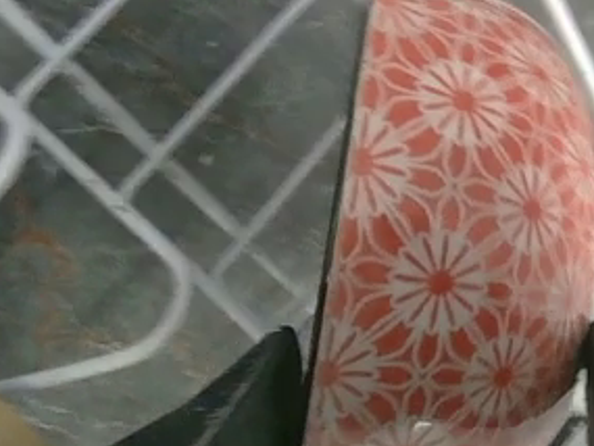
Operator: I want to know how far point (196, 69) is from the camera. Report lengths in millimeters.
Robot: Along the camera's viewing axis, point (196, 69) is 228 mm out.
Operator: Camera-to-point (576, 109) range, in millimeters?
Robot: The camera sees point (576, 109) at a depth of 140 mm.
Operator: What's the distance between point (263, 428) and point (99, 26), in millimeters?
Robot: The estimated distance from point (99, 26) to point (263, 428) is 130 mm.
